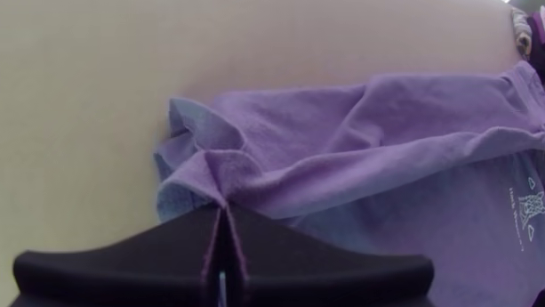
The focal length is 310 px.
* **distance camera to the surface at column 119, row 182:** 18.8 centimeters.
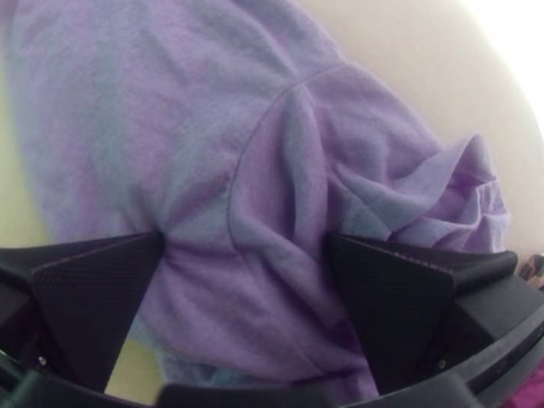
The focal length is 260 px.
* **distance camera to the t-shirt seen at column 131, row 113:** 8.6 centimeters.
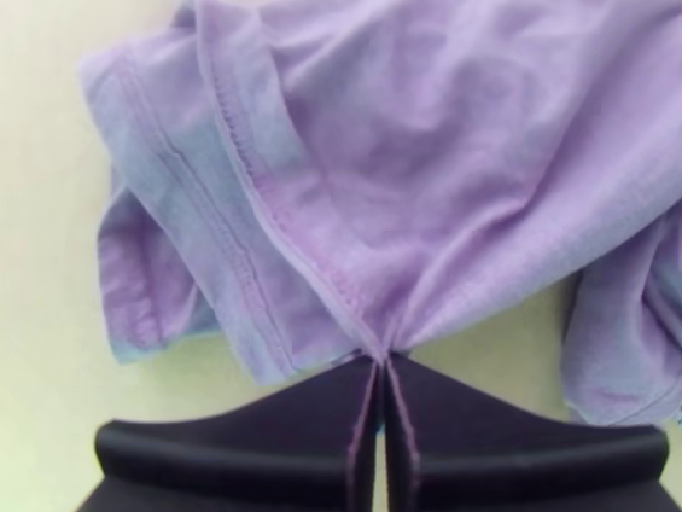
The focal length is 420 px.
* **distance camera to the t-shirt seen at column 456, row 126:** 12.3 centimeters.
